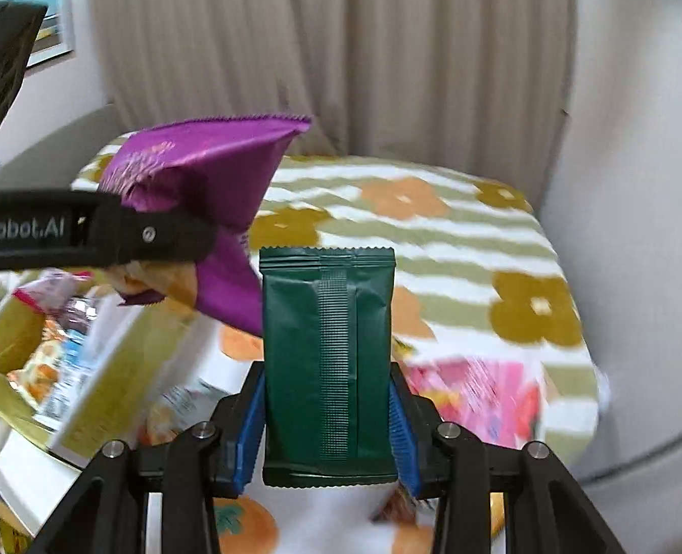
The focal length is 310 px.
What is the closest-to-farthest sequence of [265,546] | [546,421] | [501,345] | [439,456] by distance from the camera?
[439,456], [265,546], [546,421], [501,345]

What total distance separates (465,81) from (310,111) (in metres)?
0.664

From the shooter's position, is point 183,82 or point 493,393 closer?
point 493,393

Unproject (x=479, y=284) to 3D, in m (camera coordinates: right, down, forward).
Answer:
(0.335, 0.015, 0.697)

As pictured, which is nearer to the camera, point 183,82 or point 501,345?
point 501,345

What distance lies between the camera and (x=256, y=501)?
0.227 meters

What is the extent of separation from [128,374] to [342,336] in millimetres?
249

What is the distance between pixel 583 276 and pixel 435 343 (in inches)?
26.47

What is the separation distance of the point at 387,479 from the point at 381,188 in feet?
3.288

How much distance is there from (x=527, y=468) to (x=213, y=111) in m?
1.633

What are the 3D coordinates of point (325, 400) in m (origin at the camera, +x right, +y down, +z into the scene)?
(-0.005, 0.041, 0.098)

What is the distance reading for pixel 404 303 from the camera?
662 millimetres

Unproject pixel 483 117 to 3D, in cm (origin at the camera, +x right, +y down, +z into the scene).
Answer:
(60.1, -67.1, 107.3)

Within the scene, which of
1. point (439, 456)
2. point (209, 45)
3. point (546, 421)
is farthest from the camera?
point (209, 45)

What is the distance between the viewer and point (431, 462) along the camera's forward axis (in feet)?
0.209

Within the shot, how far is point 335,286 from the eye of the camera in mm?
103

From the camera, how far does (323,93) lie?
3.708ft

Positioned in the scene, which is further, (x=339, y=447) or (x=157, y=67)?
(x=157, y=67)

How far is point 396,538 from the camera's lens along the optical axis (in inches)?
8.02

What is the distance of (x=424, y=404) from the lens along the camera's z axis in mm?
87

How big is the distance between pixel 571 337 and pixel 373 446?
0.682 meters

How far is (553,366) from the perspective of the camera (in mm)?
509

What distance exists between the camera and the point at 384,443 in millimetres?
97
